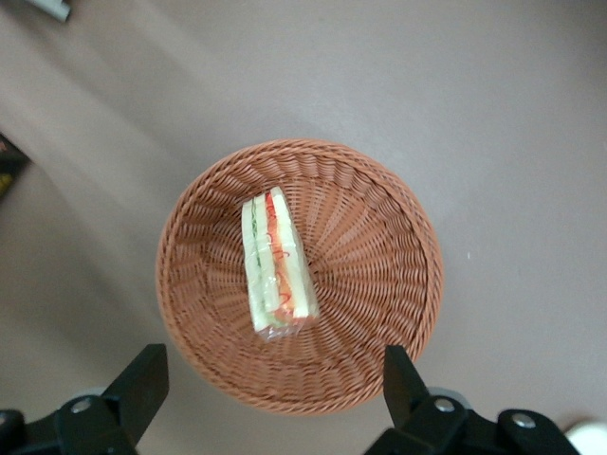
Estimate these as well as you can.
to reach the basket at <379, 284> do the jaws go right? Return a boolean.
True

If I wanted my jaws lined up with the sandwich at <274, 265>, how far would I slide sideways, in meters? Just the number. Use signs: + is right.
-0.015

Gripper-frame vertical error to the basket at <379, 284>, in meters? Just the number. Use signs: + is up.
-0.048

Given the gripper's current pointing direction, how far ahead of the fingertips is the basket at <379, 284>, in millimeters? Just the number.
244

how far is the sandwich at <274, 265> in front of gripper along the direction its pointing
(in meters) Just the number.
0.166

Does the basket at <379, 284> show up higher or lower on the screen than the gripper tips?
Higher

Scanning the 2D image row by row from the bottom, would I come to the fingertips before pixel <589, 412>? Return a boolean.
False

